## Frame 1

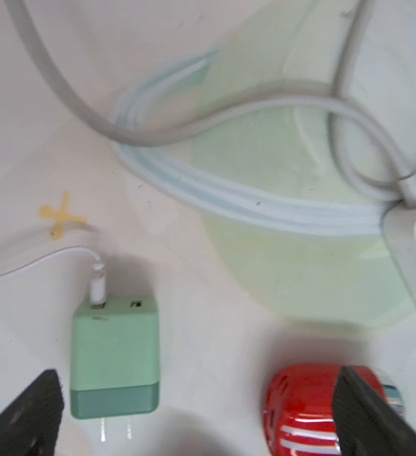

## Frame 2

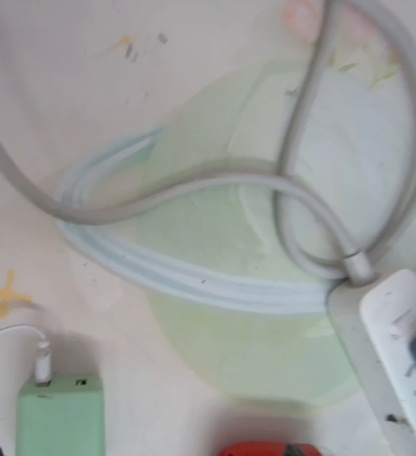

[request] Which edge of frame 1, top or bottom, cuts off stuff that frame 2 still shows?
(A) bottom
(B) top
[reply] (B)
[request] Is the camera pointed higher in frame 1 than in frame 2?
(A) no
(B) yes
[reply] (A)
